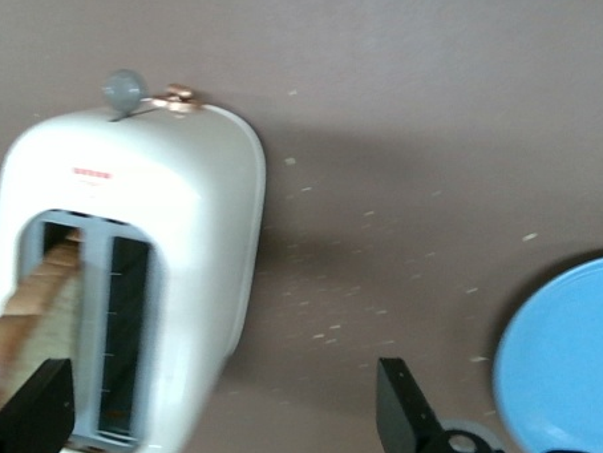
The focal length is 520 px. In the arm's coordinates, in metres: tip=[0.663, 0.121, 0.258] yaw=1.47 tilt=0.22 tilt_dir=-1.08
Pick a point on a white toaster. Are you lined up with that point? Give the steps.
White toaster: at (174, 234)
Where the gripper would land: (305, 182)
Error right in the picture ≈ -0.053 m
Error up in the picture ≈ 0.009 m, after correcting for the viewing angle (in raw pixels, the point is below the landing spot)
Picture right, in the arm's axes = (cos(yaw), sin(yaw)) = (cos(1.47), sin(1.47)) = (0.101, 0.995)
Picture up, in the arm's axes = (-sin(yaw), cos(yaw)) = (-0.995, 0.101)
Move = error right * picture right + error up * picture up = -0.053 * (0.101, 0.995) + 0.009 * (-0.995, 0.101) = (-0.014, -0.052) m
New position = tip + move = (0.663, 0.121) + (-0.014, -0.052) = (0.649, 0.069) m
Length of the move = sqrt((-0.014)^2 + (-0.052)^2) = 0.054 m
Lined up (within 0.02 m)? 0.054 >= 0.02, so no
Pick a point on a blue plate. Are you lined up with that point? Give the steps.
Blue plate: at (599, 362)
Where the gripper would land: (305, 182)
Error right in the picture ≈ 0.232 m
Error up in the picture ≈ -0.139 m
Picture right, in the arm's axes = (cos(yaw), sin(yaw)) = (cos(1.47), sin(1.47)) = (0.101, 0.995)
Picture up, in the arm's axes = (-sin(yaw), cos(yaw)) = (-0.995, 0.101)
Move = error right * picture right + error up * picture up = 0.232 * (0.101, 0.995) + (-0.139) * (-0.995, 0.101) = (0.162, 0.217) m
New position = tip + move = (0.663, 0.121) + (0.162, 0.217) = (0.825, 0.338) m
Length of the move = sqrt(0.162^2 + 0.217^2) = 0.271 m
Lined up (within 0.02 m)? 0.271 >= 0.02, so no
